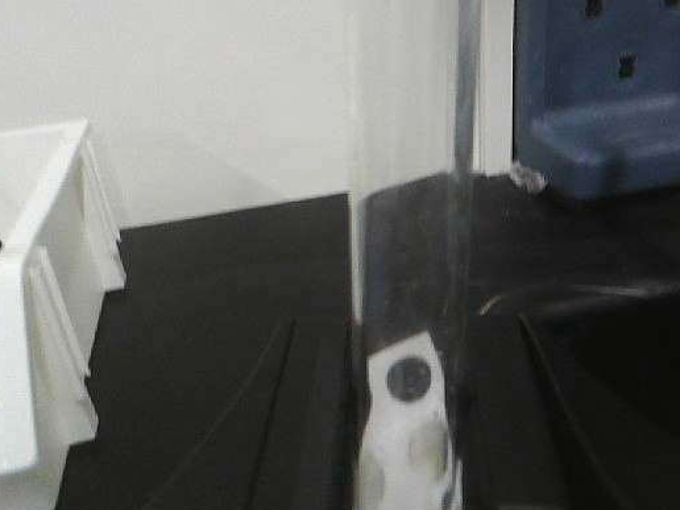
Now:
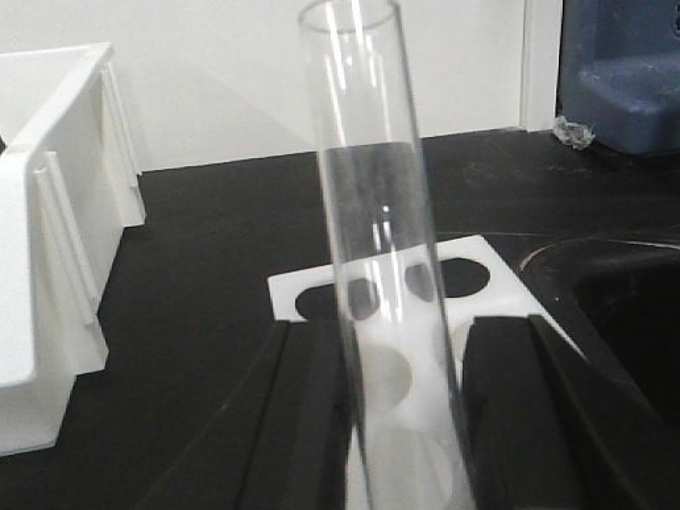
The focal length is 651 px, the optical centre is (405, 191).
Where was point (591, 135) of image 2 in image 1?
[544, 180]
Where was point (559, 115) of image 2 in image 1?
[515, 160]
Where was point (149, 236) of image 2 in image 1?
[130, 298]
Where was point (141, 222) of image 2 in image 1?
[122, 284]
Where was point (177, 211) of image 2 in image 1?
[156, 271]
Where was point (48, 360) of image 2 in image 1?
[45, 442]
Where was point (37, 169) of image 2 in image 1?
[31, 268]
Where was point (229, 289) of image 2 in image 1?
[209, 351]
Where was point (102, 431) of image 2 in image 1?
[96, 500]
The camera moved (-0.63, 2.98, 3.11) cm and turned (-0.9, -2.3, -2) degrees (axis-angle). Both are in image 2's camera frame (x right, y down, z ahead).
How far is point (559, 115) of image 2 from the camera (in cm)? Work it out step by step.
In image 1: (515, 160)
Lens distortion: small
Without the rotation = (515, 160) rotated by (0.9, 2.3, 2) degrees = (543, 154)
Parallax in y = 154 - 115 = 39 px
Pixels from centre = 154 - 191 = -37 px
Depth = (focal length * move down - pixels from centre * move ahead) / parallax = (651 * 2.98 - (-37) * 3.11) / 39 = (1939.98 - (-115.07)) / 39 = 2055.05 / 39 = 52.7 cm
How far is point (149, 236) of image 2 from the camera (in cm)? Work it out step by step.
In image 1: (130, 298)
Lens distortion: small
Without the rotation = (130, 298) rotated by (0.9, 2.3, 2) degrees = (158, 277)
Parallax in y = 277 - 236 = 41 px
Pixels from centre = 277 - 191 = 86 px
Depth = (focal length * move down - pixels from centre * move ahead) / parallax = (651 * 2.98 - 86 * 3.11) / 41 = (1939.98 - 267.46) / 41 = 1672.52 / 41 = 40.8 cm
